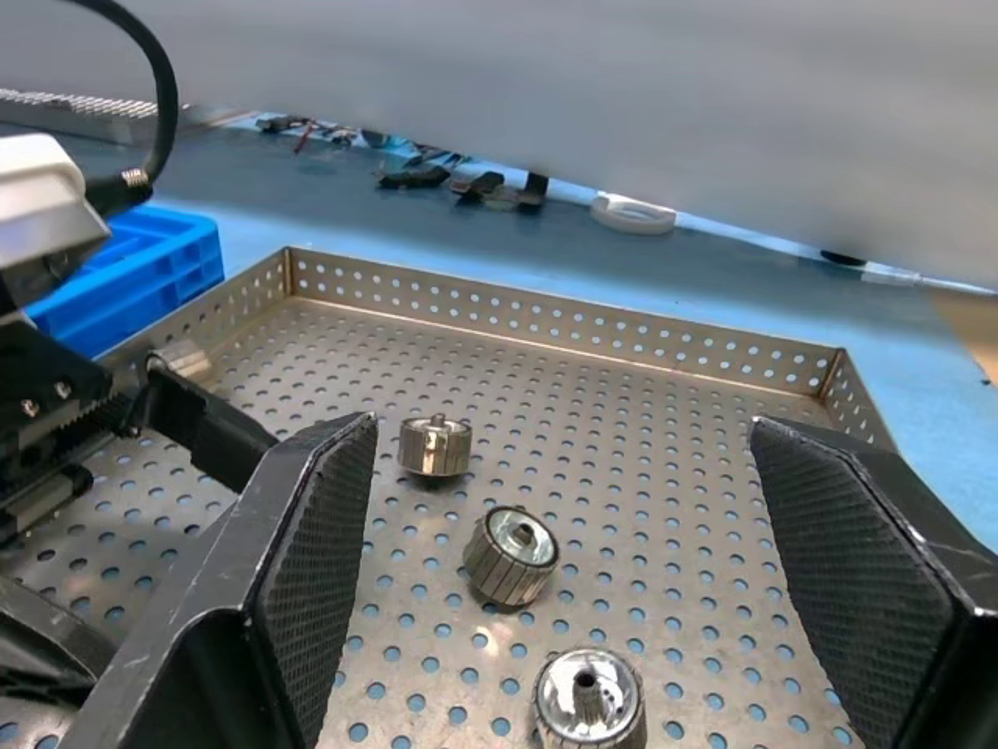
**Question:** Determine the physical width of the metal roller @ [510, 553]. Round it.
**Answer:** 3 cm

